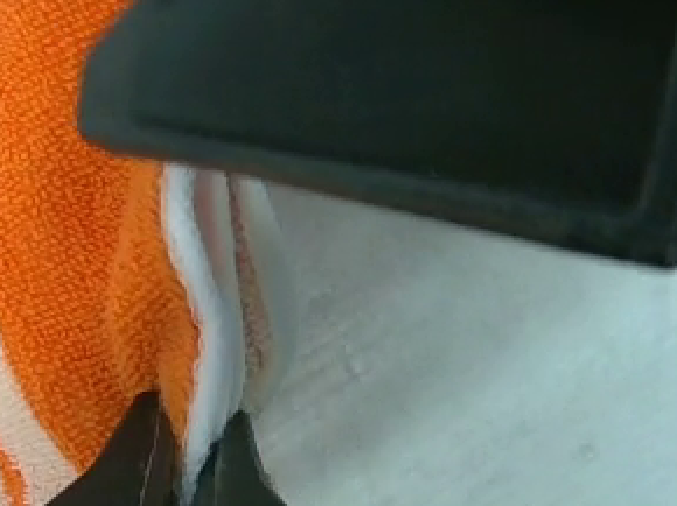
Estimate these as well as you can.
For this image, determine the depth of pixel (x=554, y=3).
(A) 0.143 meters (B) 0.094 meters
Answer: B
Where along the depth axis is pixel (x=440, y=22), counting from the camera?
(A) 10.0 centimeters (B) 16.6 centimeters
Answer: A
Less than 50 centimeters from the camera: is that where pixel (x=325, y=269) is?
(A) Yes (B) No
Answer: A
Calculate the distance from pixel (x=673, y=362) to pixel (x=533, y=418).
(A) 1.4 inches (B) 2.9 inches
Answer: A
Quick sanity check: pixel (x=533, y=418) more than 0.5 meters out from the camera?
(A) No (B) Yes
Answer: A
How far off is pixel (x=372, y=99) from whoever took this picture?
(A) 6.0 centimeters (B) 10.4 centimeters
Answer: B
